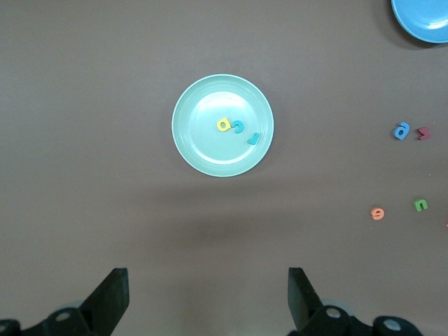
Side to side, the width of the green plate near (x=204, y=150) is about 19.9 centimeters.
The green plate near (x=204, y=150) appears at a camera distance of 55.1 centimeters.
